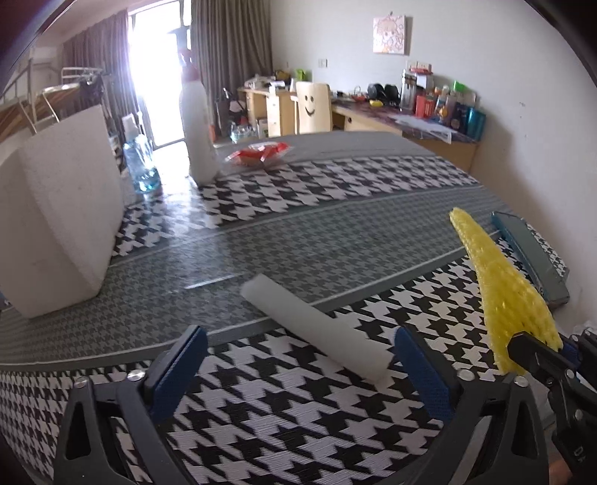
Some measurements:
Please determine how far apart pixel (241,376) and pixel (236,306) are. Use cm. Round it. Tell me briefly.

Approximately 5 cm.

Is pixel (271,76) less than 500 cm away from where the picture was taken? Answer yes or no.

Yes.

Out of pixel (163,141) and pixel (224,333), which is closer in? Tell me briefly.

Should be pixel (224,333).

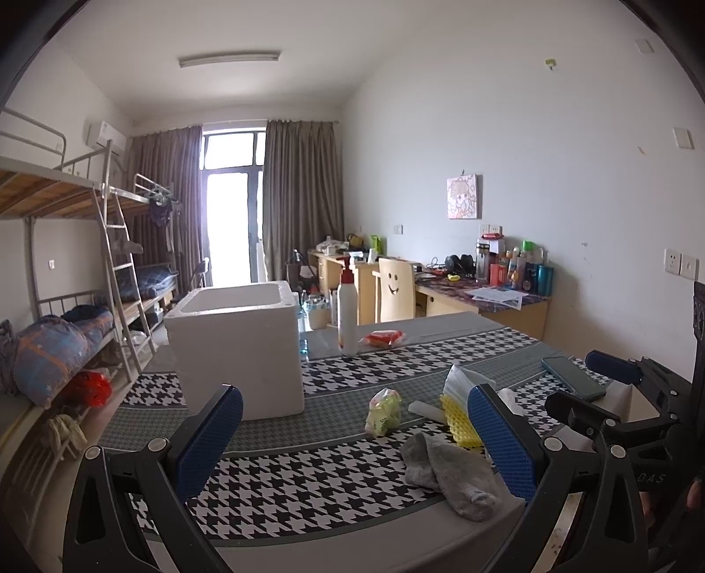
Please determine how far apart pixel (551,139) and pixel (328,431) are. Use cm. Round it. Tell me briefly.

Approximately 153 cm.

Is pixel (216,138) less than 200 cm away from where the picture was taken? Answer yes or no.

No.

Out of pixel (150,240) and pixel (328,431), which is closer in? Tell me briefly.

Should be pixel (328,431).

